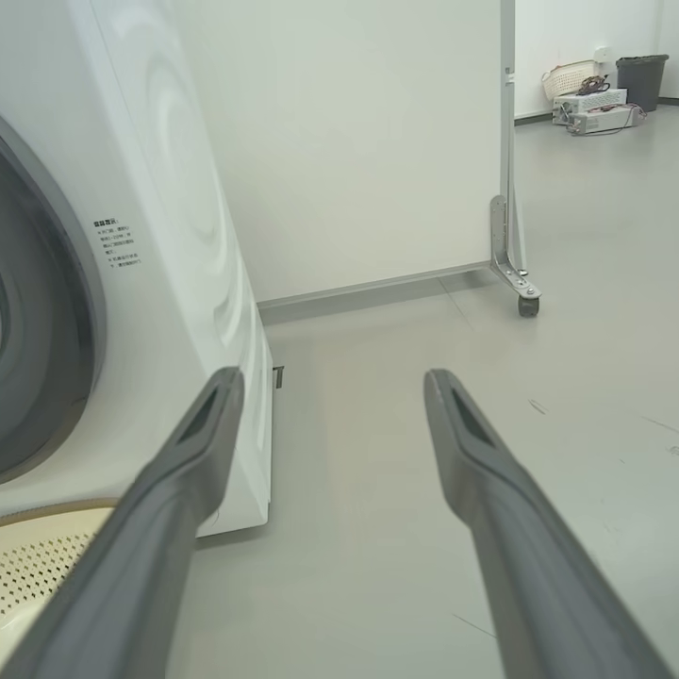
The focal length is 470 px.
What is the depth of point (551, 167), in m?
2.000
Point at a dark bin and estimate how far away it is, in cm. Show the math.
Location: (640, 69)
Edge pixels: (642, 57), (642, 108)
Size in the image = 108 - 57 = 51 px
Real size ≈ 24.5 cm
Depth = focal length · real size / size in the image = 470 · 24.5 / 51 = 225.8 cm
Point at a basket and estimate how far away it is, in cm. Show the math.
Location: (561, 81)
Edge pixels: (543, 87), (597, 68)
Size in the image = √((597 - 543)² + (87 - 68)²) = 57 px
Real size ≈ 30.8 cm
Depth = focal length · real size / size in the image = 470 · 30.8 / 57 = 254.0 cm
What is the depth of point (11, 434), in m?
0.474
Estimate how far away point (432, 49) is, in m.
0.839
